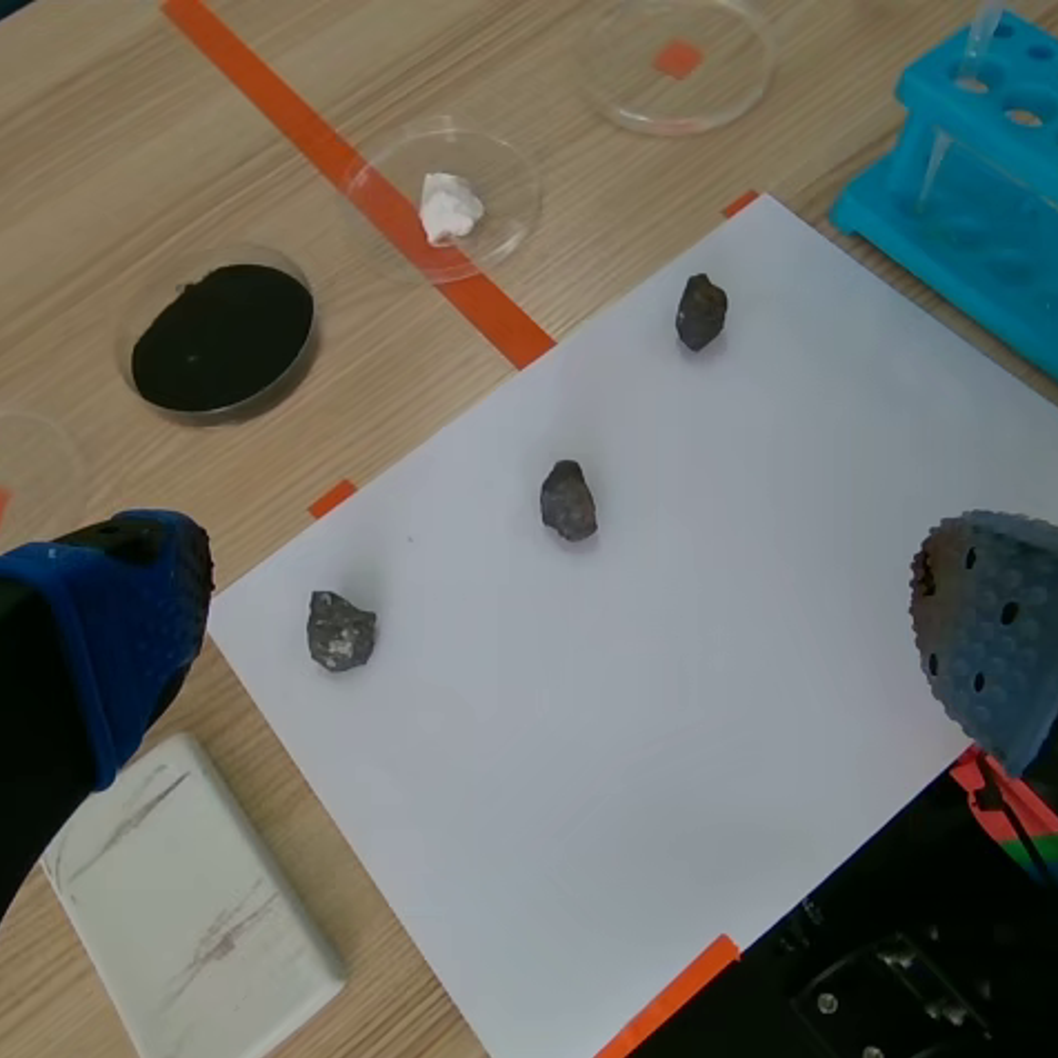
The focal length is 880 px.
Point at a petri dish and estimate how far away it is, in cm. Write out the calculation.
Location: (672, 67)
Edges: (581, 67), (774, 67)
Apparent size = 774 - 581 = 193 px
True size ≈ 9.0 cm
Depth = focal length * true size / apparent size = 880 * 9.0 / 193 = 41.0 cm
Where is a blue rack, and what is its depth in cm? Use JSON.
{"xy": [1047, 227], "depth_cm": 33.6}
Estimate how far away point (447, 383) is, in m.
0.358
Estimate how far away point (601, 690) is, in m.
0.300
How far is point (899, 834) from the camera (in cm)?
27.0
